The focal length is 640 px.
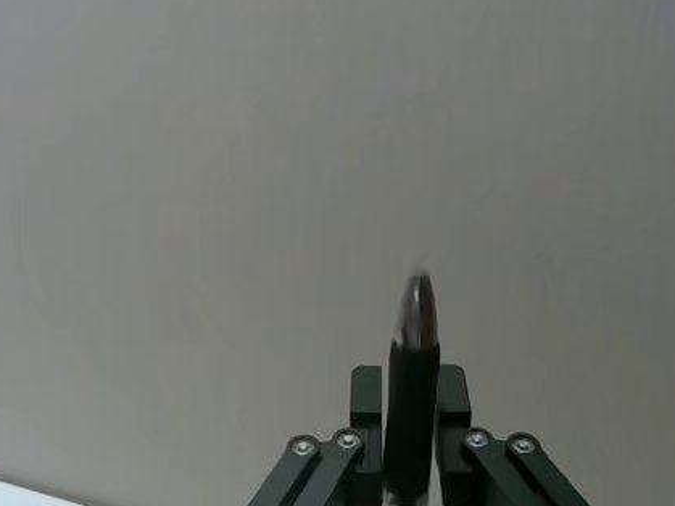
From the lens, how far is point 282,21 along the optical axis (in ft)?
1.03

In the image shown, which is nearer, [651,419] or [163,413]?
[651,419]

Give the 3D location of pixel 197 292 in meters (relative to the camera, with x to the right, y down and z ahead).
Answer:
(-0.081, 0.023, 0.372)

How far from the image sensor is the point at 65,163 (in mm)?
382

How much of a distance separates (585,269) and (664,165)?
2.29 inches

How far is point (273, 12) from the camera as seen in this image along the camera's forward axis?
31.3 centimetres

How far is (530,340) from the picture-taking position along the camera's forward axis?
1.017ft

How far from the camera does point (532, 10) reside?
272 millimetres

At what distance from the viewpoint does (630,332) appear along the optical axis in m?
0.29

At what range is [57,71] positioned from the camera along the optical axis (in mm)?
367

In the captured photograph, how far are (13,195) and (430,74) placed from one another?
0.27 meters

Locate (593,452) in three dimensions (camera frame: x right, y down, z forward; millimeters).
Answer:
(130, 101, 313)

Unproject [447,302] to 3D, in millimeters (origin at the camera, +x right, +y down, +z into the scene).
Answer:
(56, 25, 320)

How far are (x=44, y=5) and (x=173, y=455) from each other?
28.0 centimetres

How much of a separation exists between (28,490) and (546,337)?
383 millimetres

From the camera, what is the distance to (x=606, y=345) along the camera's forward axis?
0.30 m

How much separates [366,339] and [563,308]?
10.4 cm

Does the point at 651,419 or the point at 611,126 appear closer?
the point at 611,126

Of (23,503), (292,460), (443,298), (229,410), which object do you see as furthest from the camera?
(23,503)

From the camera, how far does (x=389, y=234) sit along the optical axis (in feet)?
1.06

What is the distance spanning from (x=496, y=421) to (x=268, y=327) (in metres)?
0.14

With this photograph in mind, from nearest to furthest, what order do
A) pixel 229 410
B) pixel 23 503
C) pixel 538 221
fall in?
pixel 538 221, pixel 229 410, pixel 23 503
